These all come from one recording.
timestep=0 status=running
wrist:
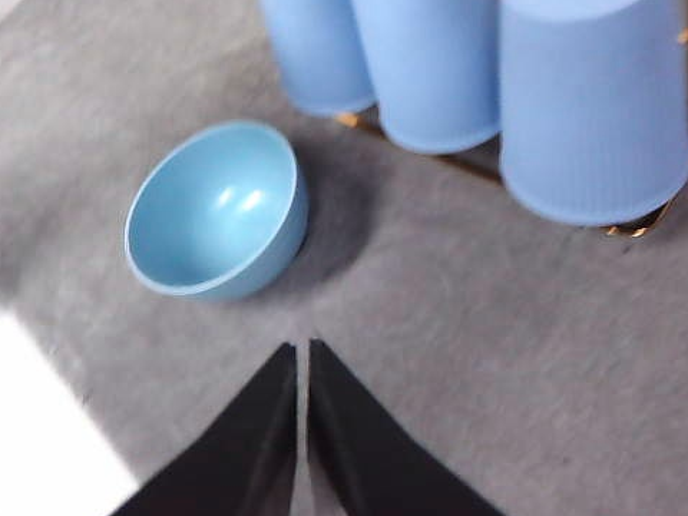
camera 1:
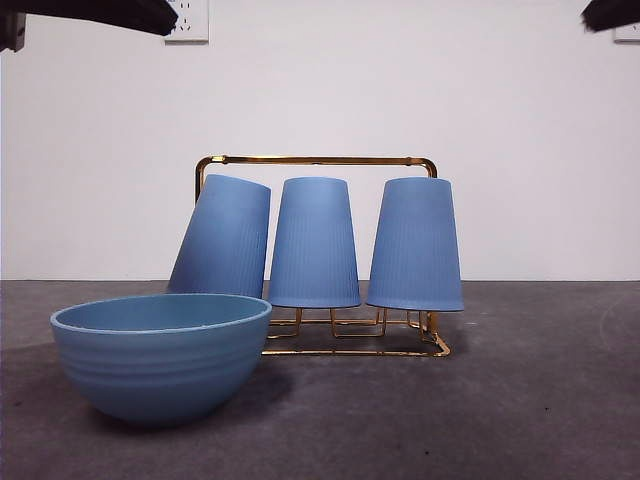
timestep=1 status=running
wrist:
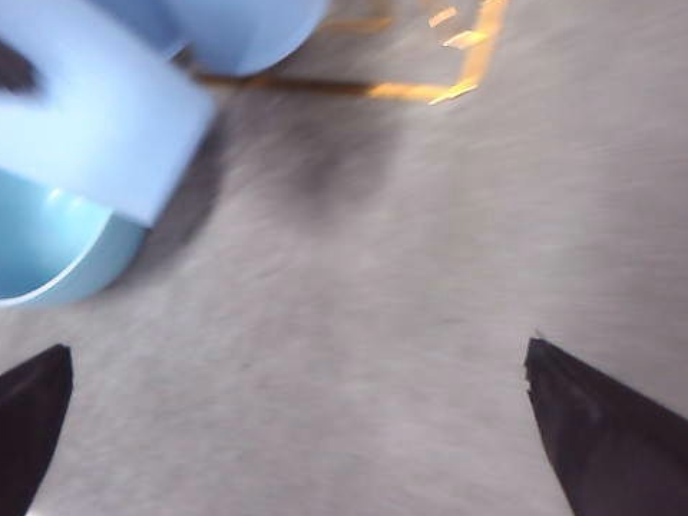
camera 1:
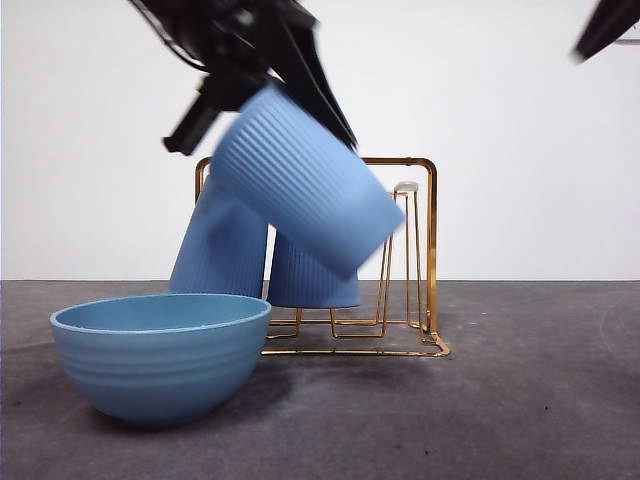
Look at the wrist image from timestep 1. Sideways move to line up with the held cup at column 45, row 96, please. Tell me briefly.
6.7 cm to the left or so.
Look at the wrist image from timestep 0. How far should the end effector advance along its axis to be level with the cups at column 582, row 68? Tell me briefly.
The cups at column 582, row 68: 13.4 cm.
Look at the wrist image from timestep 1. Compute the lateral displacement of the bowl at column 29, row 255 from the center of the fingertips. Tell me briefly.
16.1 cm to the left, approximately.
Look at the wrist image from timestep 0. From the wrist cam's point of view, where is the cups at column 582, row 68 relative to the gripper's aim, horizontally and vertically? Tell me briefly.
10.2 cm to the right and 3.4 cm up.
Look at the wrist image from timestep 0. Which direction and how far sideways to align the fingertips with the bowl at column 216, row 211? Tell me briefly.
It's 5.6 cm to the left.
